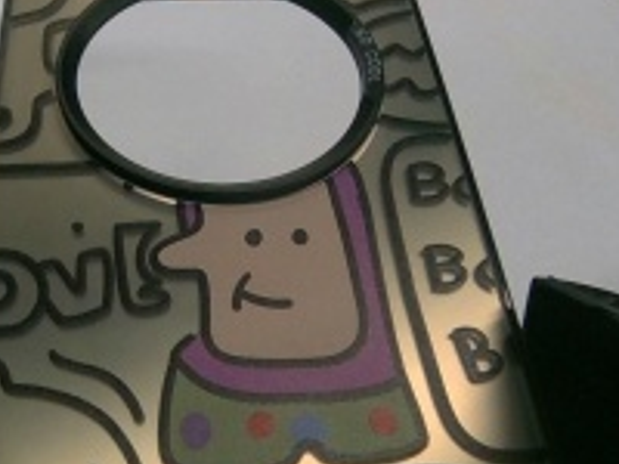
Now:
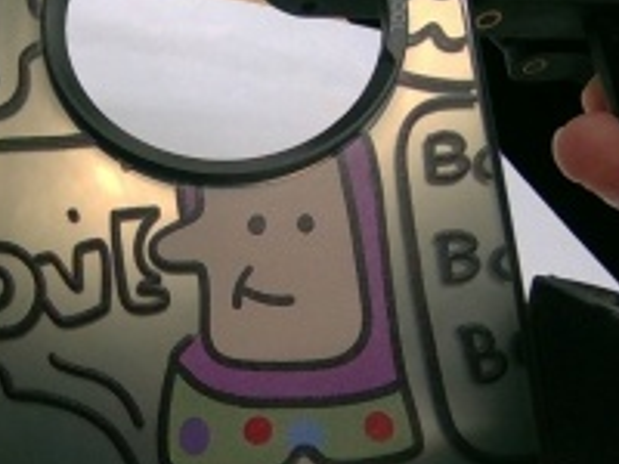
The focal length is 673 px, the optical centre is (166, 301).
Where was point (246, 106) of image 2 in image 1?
hidden
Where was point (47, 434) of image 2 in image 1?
moved
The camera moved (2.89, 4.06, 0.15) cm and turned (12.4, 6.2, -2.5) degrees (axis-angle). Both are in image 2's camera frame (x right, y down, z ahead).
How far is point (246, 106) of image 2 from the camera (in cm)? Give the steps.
Match in image 1: hidden, so can't triangulate
Depth ≈ 33.4 cm
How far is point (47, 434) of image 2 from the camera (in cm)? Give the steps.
Match in image 1: it moved, so can't triangulate
Depth ≈ 8.3 cm
